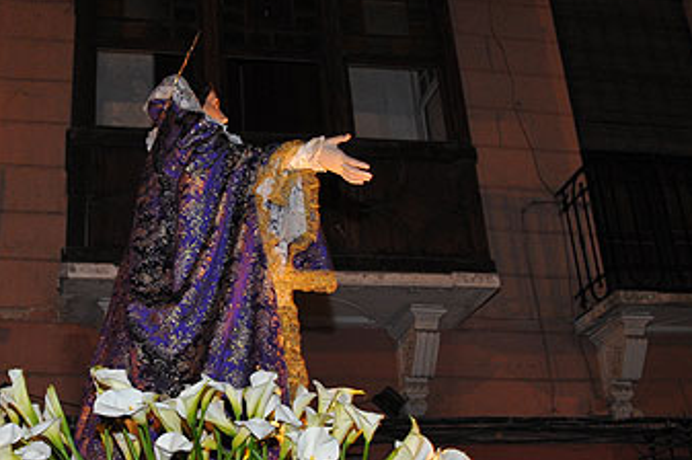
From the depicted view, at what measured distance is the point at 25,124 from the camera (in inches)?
256

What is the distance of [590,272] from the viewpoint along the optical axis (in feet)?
22.9

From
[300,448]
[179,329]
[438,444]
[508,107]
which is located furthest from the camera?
[508,107]

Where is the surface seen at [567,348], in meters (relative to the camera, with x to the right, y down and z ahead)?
(1.39, 0.75, 6.74)

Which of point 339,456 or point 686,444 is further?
point 686,444

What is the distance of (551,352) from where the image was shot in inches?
263

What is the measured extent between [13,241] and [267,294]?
360cm

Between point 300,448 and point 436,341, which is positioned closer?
point 300,448

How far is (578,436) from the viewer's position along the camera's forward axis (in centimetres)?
639

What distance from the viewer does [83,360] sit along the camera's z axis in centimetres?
589

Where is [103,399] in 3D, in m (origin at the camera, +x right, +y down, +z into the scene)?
(-0.39, 0.28, 1.66)

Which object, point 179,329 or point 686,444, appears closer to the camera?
point 179,329

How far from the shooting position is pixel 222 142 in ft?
10.7

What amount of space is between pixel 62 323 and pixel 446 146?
8.45ft

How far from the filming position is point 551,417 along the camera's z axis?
6.36 metres

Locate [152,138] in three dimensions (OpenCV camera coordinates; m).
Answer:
(-0.64, -0.30, 3.40)

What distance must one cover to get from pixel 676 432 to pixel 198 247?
13.9 ft

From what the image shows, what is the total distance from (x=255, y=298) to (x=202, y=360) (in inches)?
9.6

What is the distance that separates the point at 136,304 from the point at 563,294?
4423 mm

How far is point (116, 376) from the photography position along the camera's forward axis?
177 cm

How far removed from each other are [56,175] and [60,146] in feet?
0.70

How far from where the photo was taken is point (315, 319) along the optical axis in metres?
6.29

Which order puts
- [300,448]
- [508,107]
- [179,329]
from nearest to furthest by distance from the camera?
[300,448], [179,329], [508,107]
